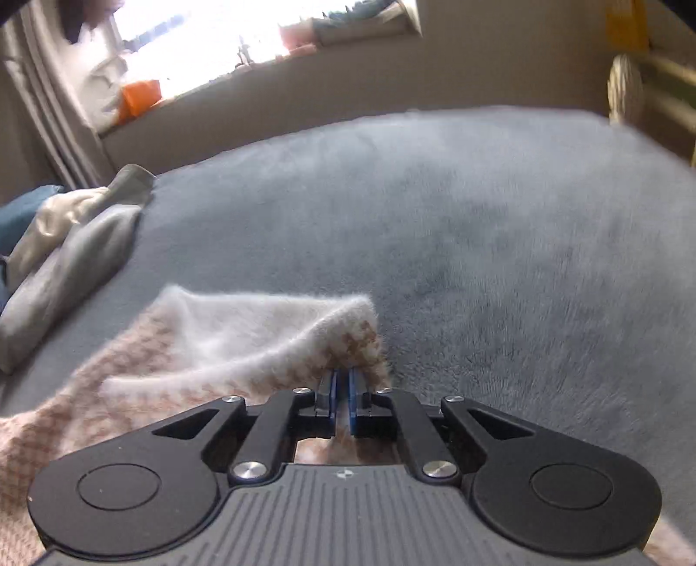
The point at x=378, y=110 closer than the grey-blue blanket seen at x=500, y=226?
no
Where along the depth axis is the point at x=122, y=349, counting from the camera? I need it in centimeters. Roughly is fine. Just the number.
17
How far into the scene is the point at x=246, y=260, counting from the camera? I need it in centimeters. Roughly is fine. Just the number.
24
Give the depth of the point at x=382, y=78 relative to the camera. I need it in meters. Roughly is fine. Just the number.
0.90
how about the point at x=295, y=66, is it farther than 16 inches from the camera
yes
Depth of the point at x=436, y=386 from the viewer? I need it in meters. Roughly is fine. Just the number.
0.14
